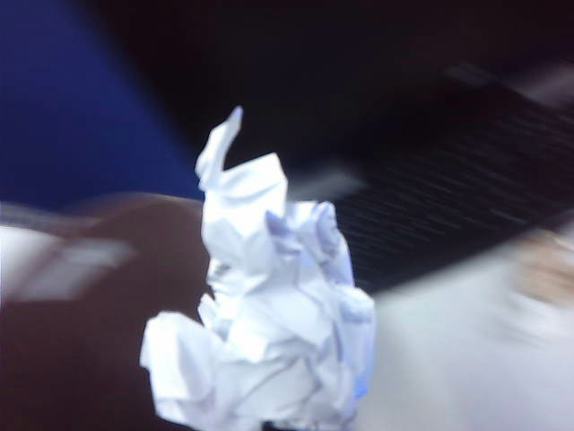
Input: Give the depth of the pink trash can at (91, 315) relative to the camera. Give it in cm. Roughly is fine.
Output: 32 cm
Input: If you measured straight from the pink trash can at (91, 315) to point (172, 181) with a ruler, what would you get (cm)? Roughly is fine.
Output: 17 cm
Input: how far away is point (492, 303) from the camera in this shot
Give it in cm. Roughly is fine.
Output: 43 cm
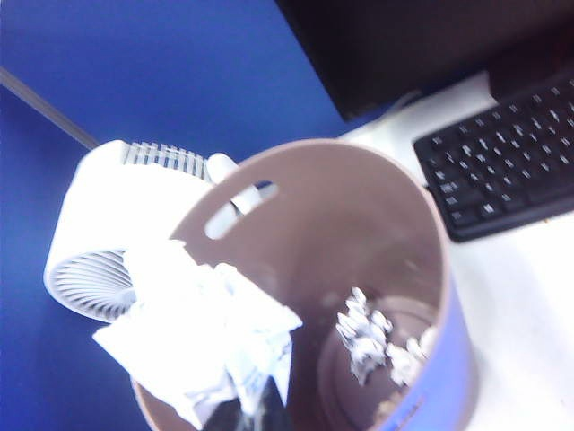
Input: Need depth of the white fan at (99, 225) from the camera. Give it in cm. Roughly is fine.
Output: 39 cm
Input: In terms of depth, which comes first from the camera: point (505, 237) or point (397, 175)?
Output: Point (397, 175)
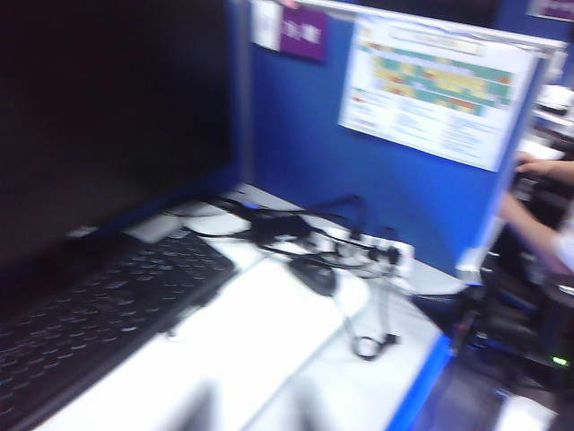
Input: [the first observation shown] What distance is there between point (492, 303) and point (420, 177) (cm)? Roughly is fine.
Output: 18 cm
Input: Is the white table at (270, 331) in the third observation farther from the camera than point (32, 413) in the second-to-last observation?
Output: Yes
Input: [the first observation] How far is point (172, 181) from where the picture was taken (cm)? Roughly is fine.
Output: 44 cm
